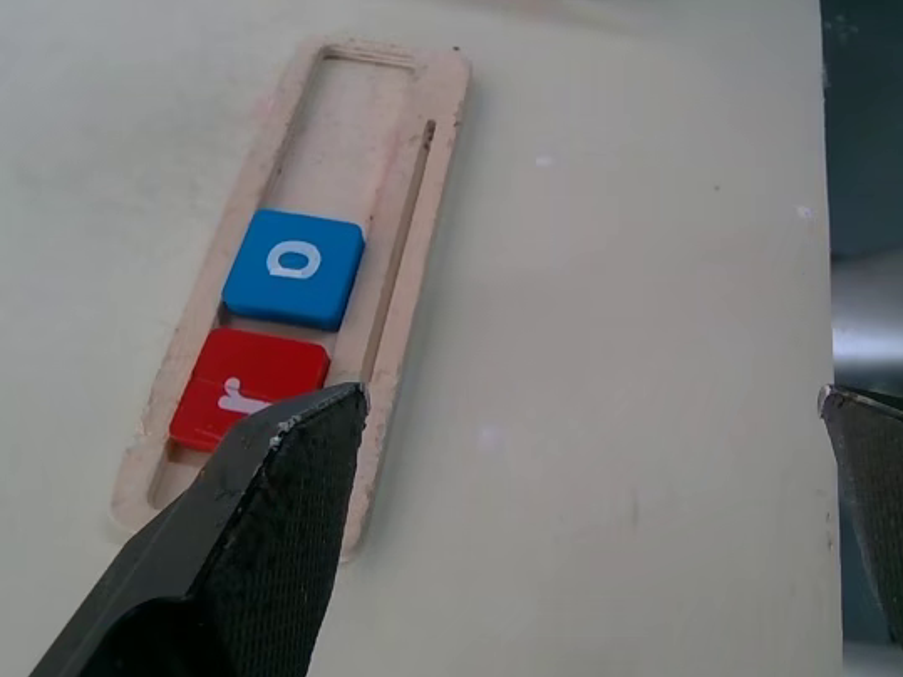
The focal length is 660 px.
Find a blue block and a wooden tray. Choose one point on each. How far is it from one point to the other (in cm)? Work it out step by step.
Blue block: pixel (292, 275), depth ≈ 17.7 cm
Wooden tray: pixel (356, 144), depth ≈ 20.6 cm
Offset in the image plane ≈ 4.6 cm
Depth offset = 20.6 - 17.7 = 2.9 cm
Distance = sqrt(offset in the image plane^2 + depth offset^2) = sqrt(4.6^2 + 2.9^2) = 5.4 cm
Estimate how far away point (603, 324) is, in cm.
19.0
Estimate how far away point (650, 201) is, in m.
0.21
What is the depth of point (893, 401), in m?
0.09
